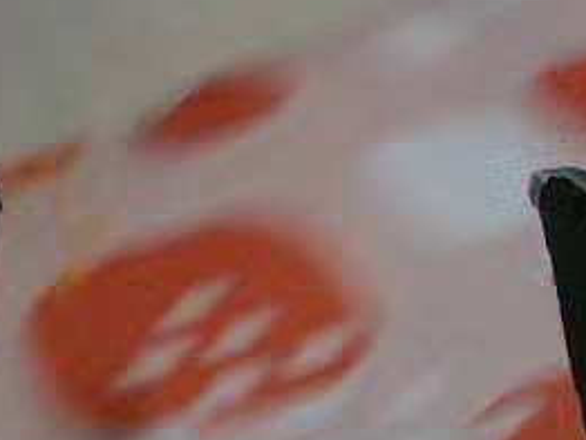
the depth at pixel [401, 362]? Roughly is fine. about 10in
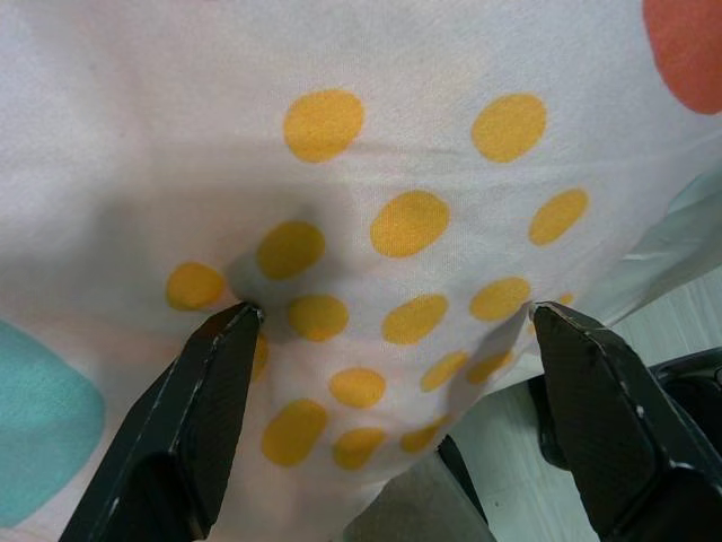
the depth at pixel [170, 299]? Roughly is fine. about 4in
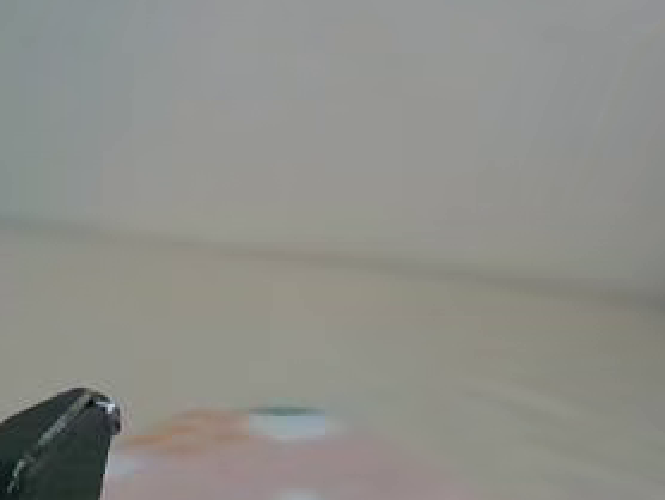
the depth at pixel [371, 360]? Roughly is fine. about 33in
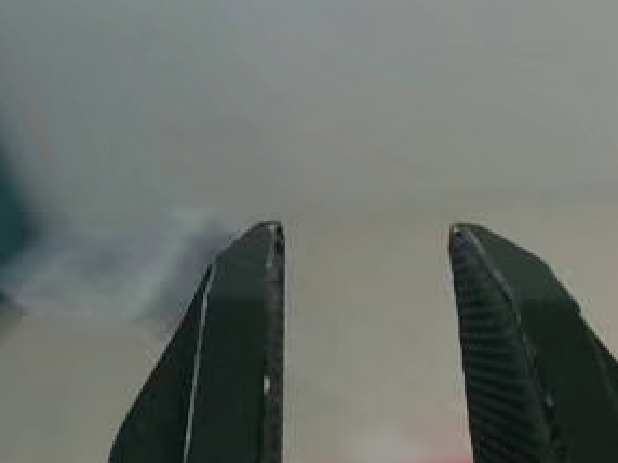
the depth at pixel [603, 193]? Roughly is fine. about 35in
